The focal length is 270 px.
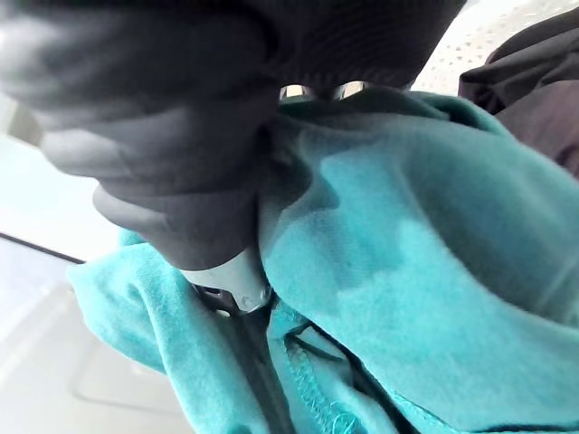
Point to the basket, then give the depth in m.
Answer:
[469,32], 0.219 m

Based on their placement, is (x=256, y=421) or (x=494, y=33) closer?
(x=256, y=421)

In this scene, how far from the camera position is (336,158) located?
0.065 m

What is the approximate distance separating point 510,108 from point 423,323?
0.551 ft

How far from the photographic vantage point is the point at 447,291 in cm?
6.4

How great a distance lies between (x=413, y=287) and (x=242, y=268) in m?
0.044

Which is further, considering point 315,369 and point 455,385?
point 315,369

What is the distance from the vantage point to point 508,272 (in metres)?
0.069

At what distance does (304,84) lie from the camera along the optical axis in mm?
67

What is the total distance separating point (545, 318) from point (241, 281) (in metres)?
0.078

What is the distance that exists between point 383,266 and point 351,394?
50 millimetres

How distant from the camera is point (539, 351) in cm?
6.1

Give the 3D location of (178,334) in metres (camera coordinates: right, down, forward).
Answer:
(-0.032, 0.034, 0.086)

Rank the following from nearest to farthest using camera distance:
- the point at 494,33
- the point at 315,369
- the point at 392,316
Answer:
the point at 392,316, the point at 315,369, the point at 494,33

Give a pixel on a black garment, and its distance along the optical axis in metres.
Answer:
(534, 77), 0.160 metres

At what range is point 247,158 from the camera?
0.207ft

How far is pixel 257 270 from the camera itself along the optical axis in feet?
0.254

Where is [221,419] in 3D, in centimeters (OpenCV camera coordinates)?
(-1.8, 5.6, 8.0)

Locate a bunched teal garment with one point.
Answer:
(408, 263)

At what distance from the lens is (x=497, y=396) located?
2.61 inches
